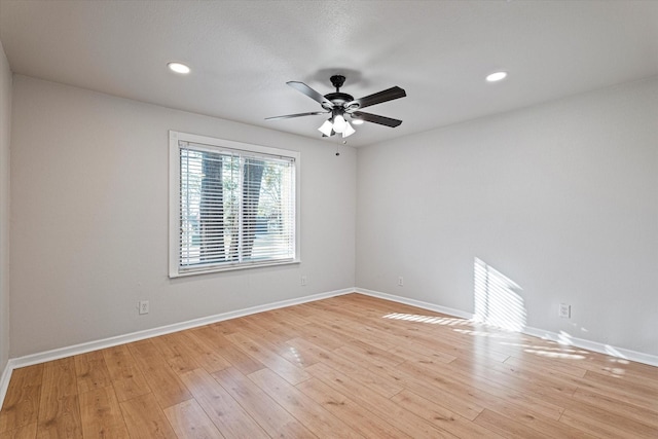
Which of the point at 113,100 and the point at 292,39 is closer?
the point at 292,39

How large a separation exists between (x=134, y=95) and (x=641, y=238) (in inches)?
197

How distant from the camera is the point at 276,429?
1863 mm

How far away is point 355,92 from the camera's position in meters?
3.09

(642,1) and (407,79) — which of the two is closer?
(642,1)

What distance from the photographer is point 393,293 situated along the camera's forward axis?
4891 mm

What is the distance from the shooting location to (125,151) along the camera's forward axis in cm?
321

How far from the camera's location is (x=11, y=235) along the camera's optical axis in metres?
2.64

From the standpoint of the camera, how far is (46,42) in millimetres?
2207

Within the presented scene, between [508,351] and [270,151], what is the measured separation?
363 centimetres

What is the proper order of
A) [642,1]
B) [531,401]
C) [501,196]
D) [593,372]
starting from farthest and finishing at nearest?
1. [501,196]
2. [593,372]
3. [531,401]
4. [642,1]

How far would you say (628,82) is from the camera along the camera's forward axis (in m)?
2.84

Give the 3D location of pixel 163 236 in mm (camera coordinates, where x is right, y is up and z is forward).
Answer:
(-1842, -195, 3449)

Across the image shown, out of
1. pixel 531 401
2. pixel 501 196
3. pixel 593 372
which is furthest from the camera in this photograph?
pixel 501 196

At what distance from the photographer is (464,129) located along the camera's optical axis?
402 centimetres

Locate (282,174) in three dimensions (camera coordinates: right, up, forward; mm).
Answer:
(-682, 659, 4504)

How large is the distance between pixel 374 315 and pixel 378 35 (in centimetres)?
324

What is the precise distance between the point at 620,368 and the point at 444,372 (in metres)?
1.54

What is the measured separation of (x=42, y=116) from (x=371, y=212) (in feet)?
13.7

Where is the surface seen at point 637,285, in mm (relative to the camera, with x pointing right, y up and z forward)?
(2804, -597, 2805)

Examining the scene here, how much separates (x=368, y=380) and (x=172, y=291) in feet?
7.90

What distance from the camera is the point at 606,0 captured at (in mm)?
1787

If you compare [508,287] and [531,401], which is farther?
[508,287]
